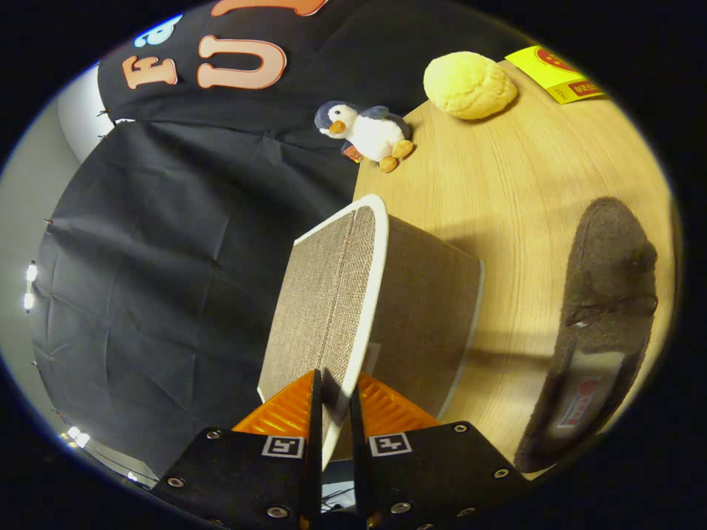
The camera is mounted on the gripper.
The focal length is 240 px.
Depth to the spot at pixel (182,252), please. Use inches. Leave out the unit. 28.0
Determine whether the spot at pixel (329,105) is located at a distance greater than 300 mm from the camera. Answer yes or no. Yes
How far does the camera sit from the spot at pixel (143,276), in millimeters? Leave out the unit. 631
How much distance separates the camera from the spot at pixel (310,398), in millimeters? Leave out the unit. 103
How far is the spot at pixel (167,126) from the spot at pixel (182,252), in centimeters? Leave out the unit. 70.8
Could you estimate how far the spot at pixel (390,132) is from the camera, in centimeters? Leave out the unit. 42.4
